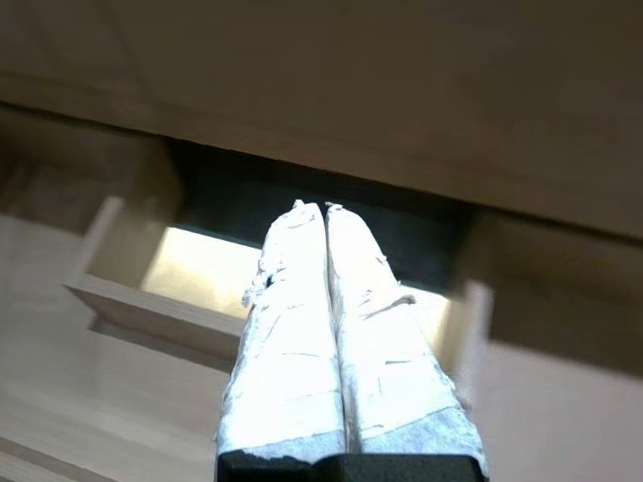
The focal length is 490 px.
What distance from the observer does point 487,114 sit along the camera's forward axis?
34.8 centimetres

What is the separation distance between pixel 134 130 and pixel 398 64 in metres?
0.335

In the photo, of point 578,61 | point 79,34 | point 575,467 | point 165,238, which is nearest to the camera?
point 578,61

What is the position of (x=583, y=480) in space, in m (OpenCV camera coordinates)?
(0.254, 0.234, 0.492)

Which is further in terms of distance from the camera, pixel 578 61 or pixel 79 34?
pixel 79 34

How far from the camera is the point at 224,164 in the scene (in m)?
0.704

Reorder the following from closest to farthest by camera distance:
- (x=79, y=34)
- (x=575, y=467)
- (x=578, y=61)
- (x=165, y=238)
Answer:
(x=578, y=61) < (x=79, y=34) < (x=575, y=467) < (x=165, y=238)

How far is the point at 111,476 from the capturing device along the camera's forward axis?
48.2cm

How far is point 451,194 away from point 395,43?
0.165 m

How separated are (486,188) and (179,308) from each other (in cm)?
29.3

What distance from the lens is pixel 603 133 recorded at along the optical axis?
0.339 m

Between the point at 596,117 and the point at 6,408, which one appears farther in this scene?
the point at 6,408

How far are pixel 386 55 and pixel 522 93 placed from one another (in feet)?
0.296

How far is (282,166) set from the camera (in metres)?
0.697

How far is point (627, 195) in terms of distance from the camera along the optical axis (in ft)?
1.254

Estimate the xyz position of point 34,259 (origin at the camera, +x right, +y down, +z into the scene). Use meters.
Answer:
(-0.367, 0.024, 0.592)

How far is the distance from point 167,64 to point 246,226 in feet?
0.973

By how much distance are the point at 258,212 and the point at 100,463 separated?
0.356 metres

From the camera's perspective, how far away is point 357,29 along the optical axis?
12.35 inches

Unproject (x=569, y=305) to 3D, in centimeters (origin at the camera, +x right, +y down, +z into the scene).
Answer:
(27.6, 7.3, 57.2)

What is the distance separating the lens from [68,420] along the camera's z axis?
0.506m

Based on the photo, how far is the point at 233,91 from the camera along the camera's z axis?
0.392m
